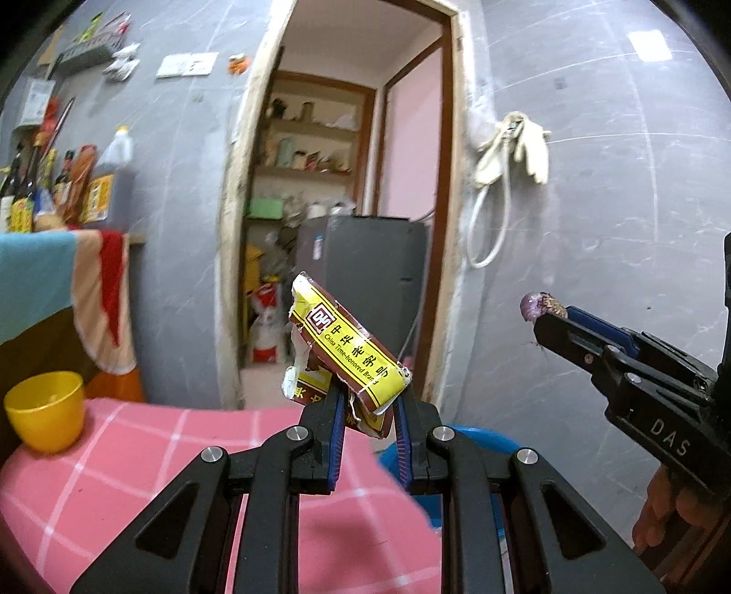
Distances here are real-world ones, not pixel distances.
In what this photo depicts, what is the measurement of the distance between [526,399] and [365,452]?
0.671 metres

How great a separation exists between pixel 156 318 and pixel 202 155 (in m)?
0.428

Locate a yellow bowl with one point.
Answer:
[45, 412]

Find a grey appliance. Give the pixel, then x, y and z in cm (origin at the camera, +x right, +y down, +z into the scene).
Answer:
(366, 274), at (-0.1, -14.1, 118.3)

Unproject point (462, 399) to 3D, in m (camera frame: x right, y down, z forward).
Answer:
(0.375, 0.360, 1.013)

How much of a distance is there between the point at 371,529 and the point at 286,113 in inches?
89.76

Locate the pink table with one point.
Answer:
(137,457)

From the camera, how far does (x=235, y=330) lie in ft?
2.313

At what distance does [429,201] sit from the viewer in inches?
50.90

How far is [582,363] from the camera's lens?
0.326 feet

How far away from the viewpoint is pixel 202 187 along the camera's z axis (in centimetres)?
55.5

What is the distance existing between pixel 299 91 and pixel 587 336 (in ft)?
7.730

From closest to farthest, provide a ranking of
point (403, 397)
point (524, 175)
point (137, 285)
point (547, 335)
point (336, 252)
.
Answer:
1. point (403, 397)
2. point (547, 335)
3. point (137, 285)
4. point (524, 175)
5. point (336, 252)

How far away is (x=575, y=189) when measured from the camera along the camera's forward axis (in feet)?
1.849

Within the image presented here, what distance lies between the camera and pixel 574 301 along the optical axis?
0.603 metres

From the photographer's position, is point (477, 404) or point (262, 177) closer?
point (477, 404)

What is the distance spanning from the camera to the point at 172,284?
576 mm

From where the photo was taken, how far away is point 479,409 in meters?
0.929

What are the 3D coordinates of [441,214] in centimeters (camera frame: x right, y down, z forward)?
(26.6, -33.3, 93.6)

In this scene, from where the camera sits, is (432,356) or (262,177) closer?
(432,356)
